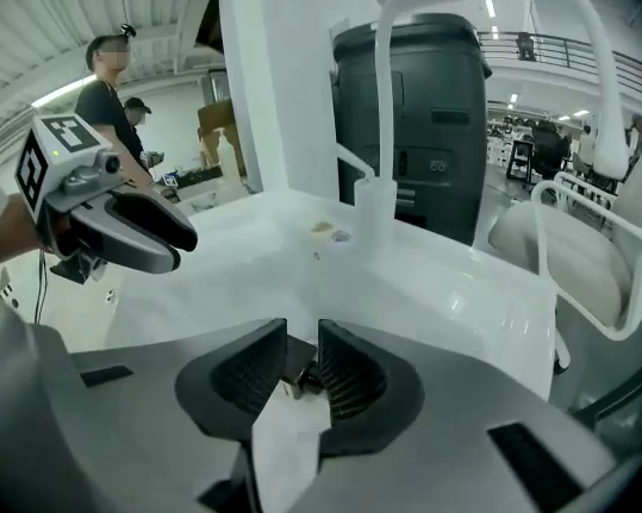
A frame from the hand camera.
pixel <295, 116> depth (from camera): 462 mm
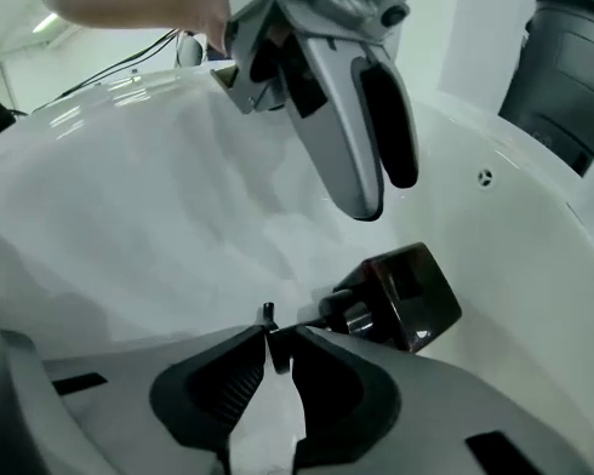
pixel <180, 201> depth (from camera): 163 mm
